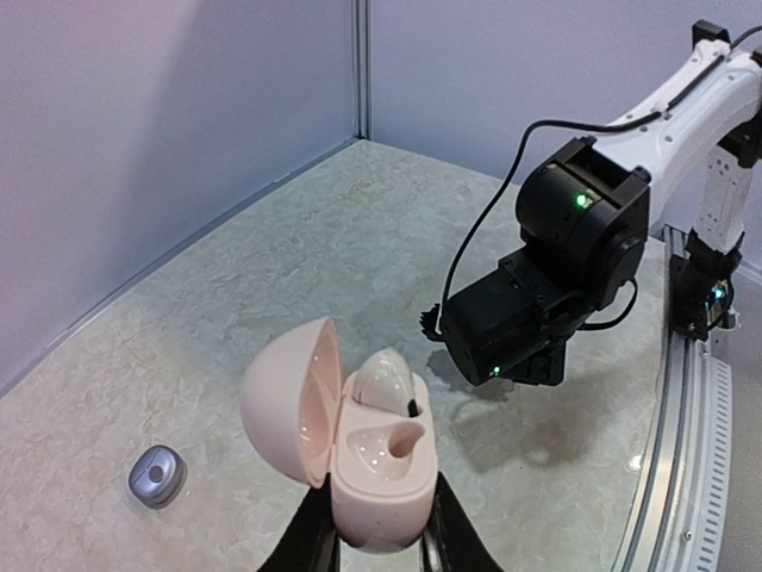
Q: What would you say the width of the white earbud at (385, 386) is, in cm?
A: 1.3 cm
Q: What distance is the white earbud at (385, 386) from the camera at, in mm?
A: 86 mm
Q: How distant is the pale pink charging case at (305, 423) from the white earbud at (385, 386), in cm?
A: 2.1 cm
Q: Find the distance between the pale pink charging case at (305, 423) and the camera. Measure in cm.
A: 7.1 cm
